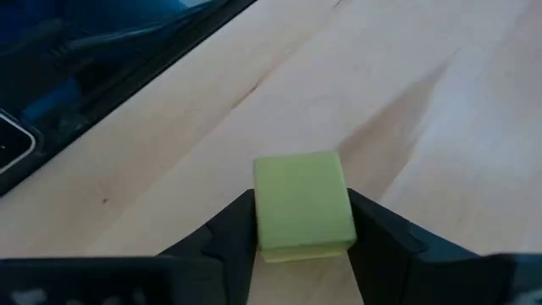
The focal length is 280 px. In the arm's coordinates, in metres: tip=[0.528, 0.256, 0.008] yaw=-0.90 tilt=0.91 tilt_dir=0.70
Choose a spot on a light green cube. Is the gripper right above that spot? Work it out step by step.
Light green cube: at (303, 210)
Where the gripper would land: (303, 200)
Error right in the picture ~ -0.001 m
Error up in the picture ~ -0.011 m
Picture right, in the arm's axes = (cos(yaw), sin(yaw)) = (cos(-0.90), sin(-0.90)) = (0.622, -0.783)
Picture up, in the arm's axes = (-sin(yaw), cos(yaw)) = (0.783, 0.622)
Move = error right * picture right + error up * picture up = -0.001 * (0.622, -0.783) + (-0.011) * (0.783, 0.622) = (-0.009, -0.006) m
Goal = tip + move = (0.528, 0.256) + (-0.009, -0.006) = (0.519, 0.250) m
Length of the move = sqrt((-0.009)**2 + (-0.006)**2) = 0.011 m
Lined up (within 0.02 m)? 0.011 < 0.02, so yes
